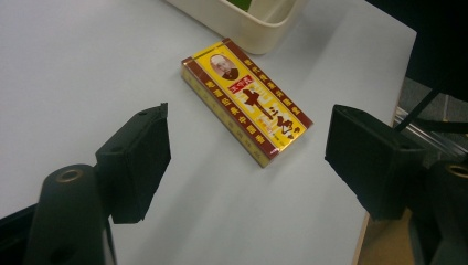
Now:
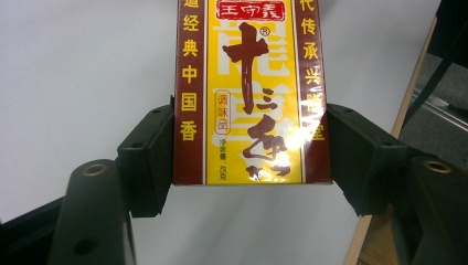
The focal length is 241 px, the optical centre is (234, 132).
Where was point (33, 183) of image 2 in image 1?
hidden
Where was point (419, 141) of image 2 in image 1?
hidden
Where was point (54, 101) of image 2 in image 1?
[80, 132]
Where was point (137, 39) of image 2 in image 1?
[155, 68]
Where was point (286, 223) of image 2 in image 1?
[300, 246]
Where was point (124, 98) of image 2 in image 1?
hidden
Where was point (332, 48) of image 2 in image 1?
[330, 81]
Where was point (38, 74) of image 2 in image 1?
[61, 104]
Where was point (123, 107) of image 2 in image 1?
hidden
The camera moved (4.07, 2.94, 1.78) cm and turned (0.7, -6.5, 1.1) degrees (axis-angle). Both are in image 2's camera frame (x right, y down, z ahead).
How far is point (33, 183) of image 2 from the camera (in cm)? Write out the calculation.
In image 1: hidden, so can't triangulate
Depth ≈ 15.9 cm
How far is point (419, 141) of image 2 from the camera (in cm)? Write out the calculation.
In image 1: hidden, so can't triangulate
Depth ≈ 101.5 cm
